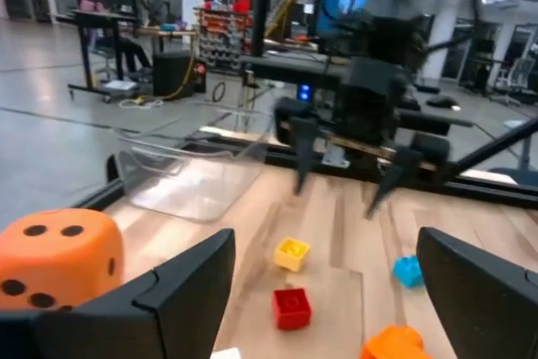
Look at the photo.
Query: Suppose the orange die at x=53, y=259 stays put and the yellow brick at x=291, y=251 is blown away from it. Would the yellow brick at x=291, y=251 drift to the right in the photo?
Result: yes
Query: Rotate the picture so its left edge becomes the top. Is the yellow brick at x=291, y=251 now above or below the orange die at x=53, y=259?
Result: below
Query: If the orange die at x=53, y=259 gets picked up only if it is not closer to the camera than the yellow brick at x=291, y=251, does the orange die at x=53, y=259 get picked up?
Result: no
